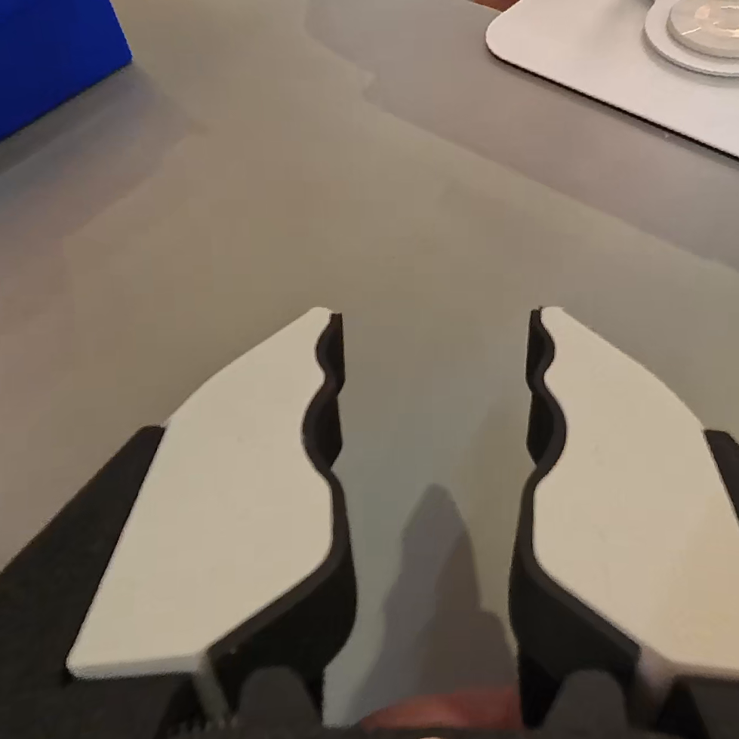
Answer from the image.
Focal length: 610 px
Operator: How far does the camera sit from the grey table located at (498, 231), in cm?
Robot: Roughly 26.5 centimetres.
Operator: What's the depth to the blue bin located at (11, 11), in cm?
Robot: Roughly 32.0 centimetres.
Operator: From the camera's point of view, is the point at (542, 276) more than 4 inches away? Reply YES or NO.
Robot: YES.
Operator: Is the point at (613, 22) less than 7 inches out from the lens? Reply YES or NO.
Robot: NO.
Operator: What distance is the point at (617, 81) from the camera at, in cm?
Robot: Roughly 30.0 centimetres.
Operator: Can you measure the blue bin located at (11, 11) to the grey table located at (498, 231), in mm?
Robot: Roughly 265 millimetres.
